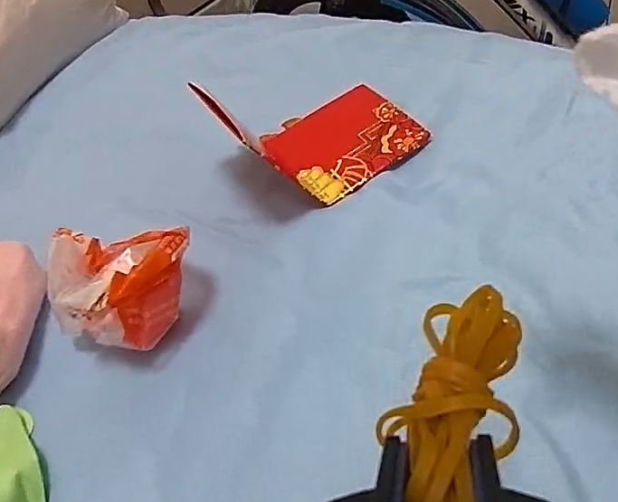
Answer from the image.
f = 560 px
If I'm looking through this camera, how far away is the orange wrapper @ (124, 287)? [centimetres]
approximately 25 cm

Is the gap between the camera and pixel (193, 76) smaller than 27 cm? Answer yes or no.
no

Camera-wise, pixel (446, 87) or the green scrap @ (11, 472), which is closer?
the green scrap @ (11, 472)

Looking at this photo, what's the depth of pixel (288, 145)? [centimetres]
approximately 39 cm

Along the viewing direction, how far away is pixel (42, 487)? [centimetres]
approximately 24 cm

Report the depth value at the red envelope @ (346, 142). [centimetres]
approximately 37 cm

